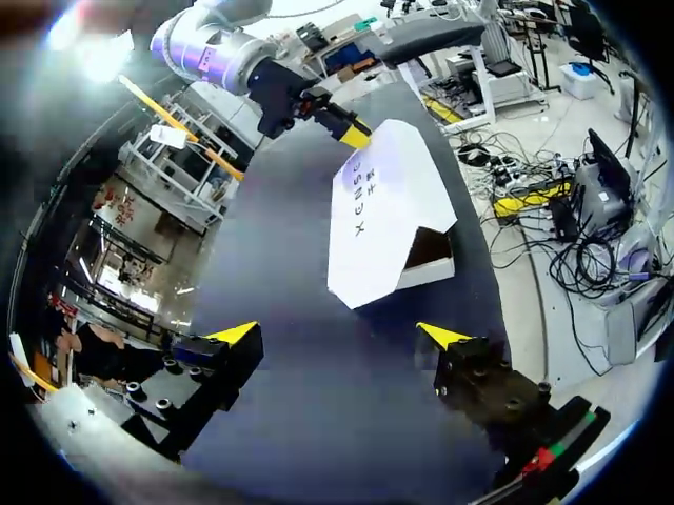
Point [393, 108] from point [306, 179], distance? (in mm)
I get 271 millimetres.

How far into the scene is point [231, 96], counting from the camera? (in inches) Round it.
Roughly 129 inches.

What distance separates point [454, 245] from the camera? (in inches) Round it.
It's about 9 inches away.

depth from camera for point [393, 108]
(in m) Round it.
0.45 metres from the camera.

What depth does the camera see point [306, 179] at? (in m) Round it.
Somewhere near 0.48 metres.

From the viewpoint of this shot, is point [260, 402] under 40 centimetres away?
Yes

